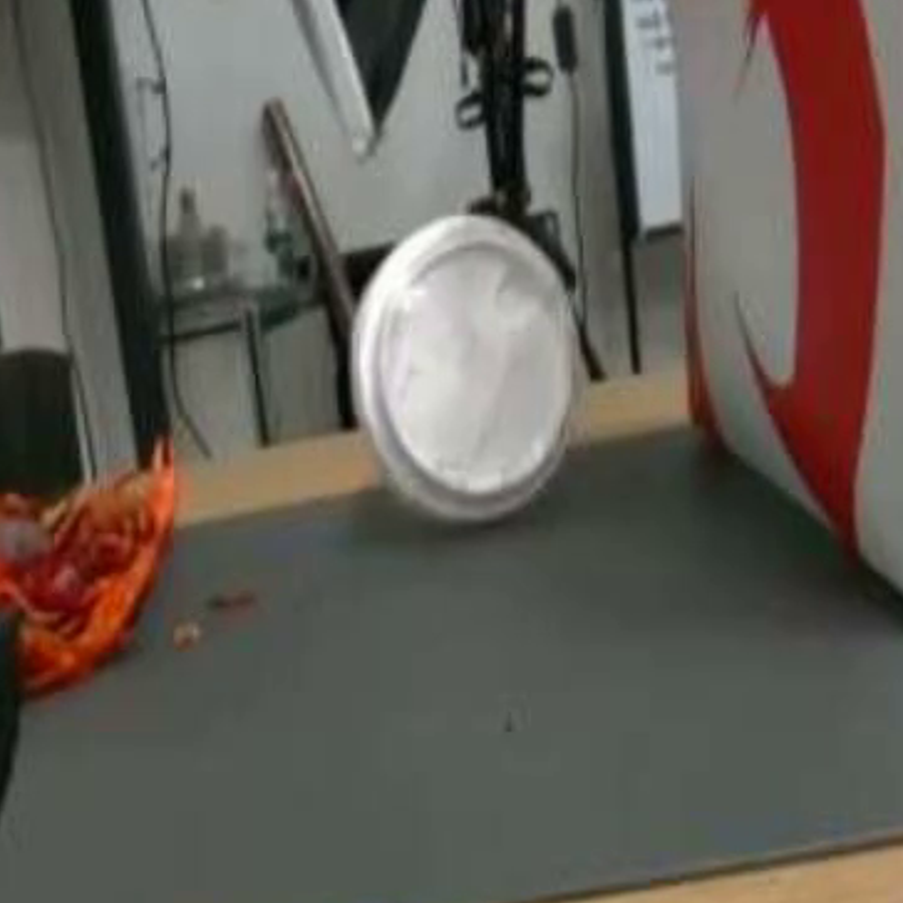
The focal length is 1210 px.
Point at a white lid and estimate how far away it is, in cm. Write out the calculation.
Position in the image: (465, 336)
Edges: (353, 368), (576, 368)
Size in the image = 576 - 353 = 223 px
Actual size ≈ 8.5 cm
Distance from the camera = focal length * actual size / size in the image = 1210 * 8.5 / 223 = 46.1 cm
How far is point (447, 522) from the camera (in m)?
0.493
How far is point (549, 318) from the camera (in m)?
0.458
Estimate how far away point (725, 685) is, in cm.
27.1
